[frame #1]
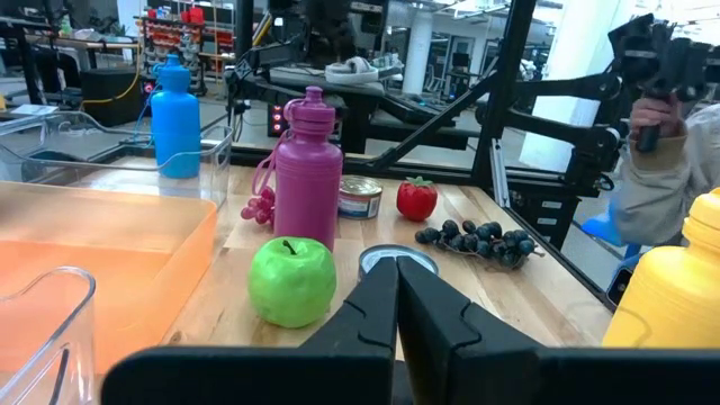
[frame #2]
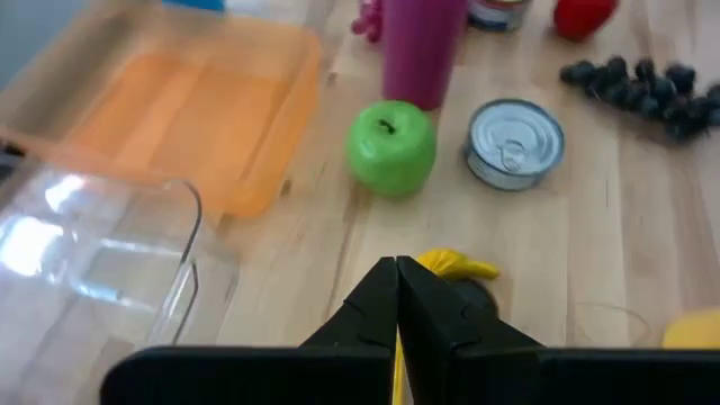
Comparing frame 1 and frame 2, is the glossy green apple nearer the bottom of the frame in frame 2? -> no
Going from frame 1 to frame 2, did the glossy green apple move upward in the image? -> yes
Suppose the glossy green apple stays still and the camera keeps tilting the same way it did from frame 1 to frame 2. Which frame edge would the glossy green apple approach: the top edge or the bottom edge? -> the top edge
